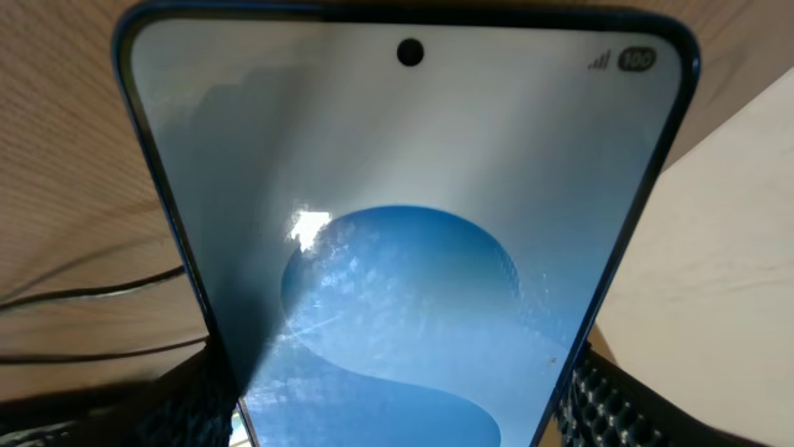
The up/down move of the end effector in its own frame that lines it up with the phone is 5 cm up.
